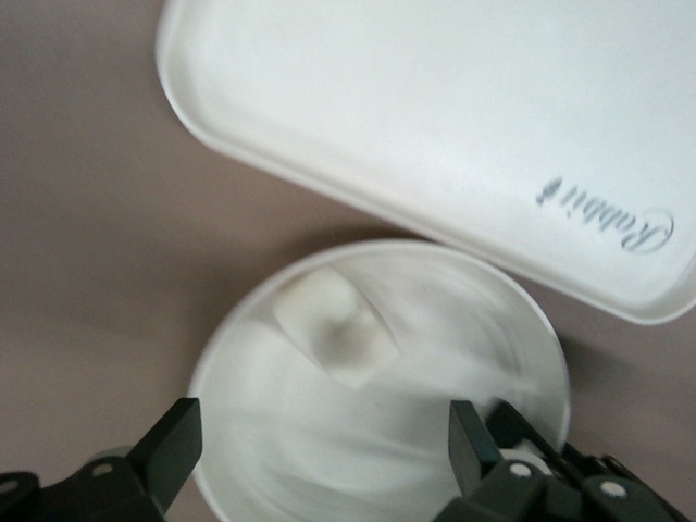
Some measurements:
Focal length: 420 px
farther from camera: pixel x=290, y=451 or pixel x=14, y=249?
That's pixel x=290, y=451.

what is distance of pixel x=561, y=224 to the camera
In cm, please.
Close to 22.5cm.

In three-dimensional space, how far apart are pixel x=464, y=89 and pixel x=273, y=172 in cm?
Roughly 9.8cm in a straight line.

Report the depth value at pixel x=273, y=172. In cm, please.
That's 19.9cm.

